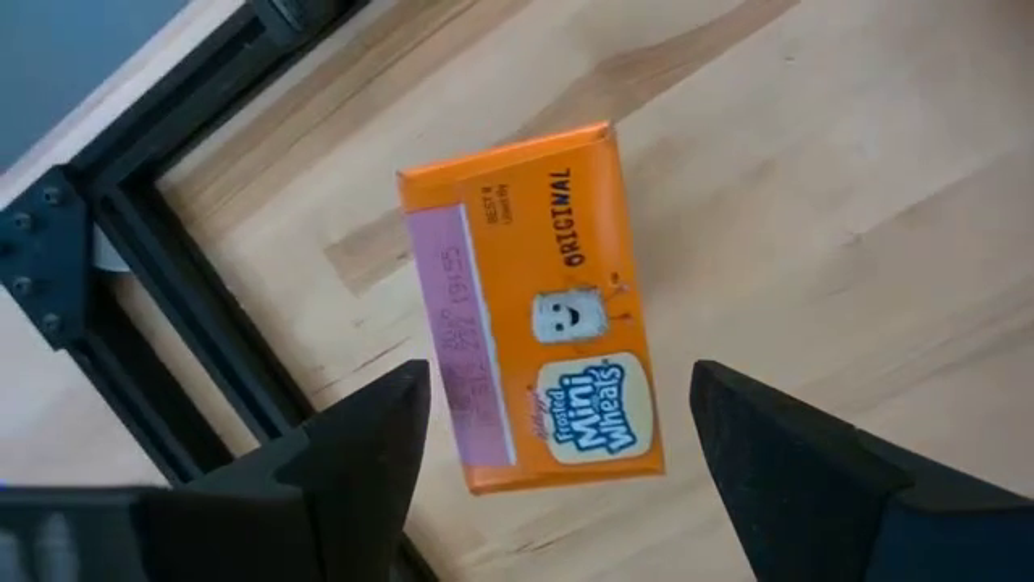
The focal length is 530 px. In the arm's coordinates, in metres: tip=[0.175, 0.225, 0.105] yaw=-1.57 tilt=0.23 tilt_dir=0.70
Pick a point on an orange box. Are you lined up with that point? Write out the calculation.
Orange box: at (514, 209)
Where the gripper would land: (569, 387)
Offset right in the image ≈ -0.012 m
Offset up in the image ≈ 0.036 m
Image right, in the arm's axes = (cos(yaw), sin(yaw)) = (cos(-1.57), sin(-1.57)) = (0.001, -1.000)
Image up, in the arm's axes = (-sin(yaw), cos(yaw)) = (1.000, 0.001)
Move = offset right × image right + offset up × image up = -0.012 × (0.001, -1.000) + 0.036 × (1.000, 0.001) = (0.036, 0.012) m
Target = tip + move = (0.175, 0.225) + (0.036, 0.012) = (0.211, 0.237) m
Distance to move = √(0.036² + 0.012²) = 0.038 m
Lined up (within 0.02 m)? 0.038 ≥ 0.02, so no
